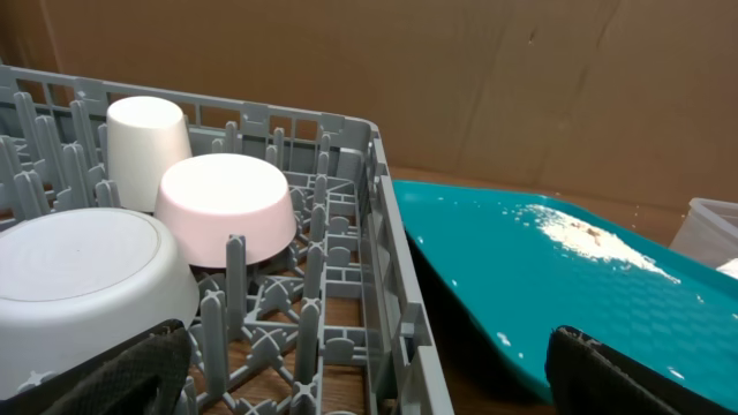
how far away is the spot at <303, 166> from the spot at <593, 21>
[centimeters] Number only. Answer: 44.8
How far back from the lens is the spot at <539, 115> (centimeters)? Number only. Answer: 58.6
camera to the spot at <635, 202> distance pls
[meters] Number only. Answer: 0.670
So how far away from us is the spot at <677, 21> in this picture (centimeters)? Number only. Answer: 51.5
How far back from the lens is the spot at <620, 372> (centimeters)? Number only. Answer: 7.0
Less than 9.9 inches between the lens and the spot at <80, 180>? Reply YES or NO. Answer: NO
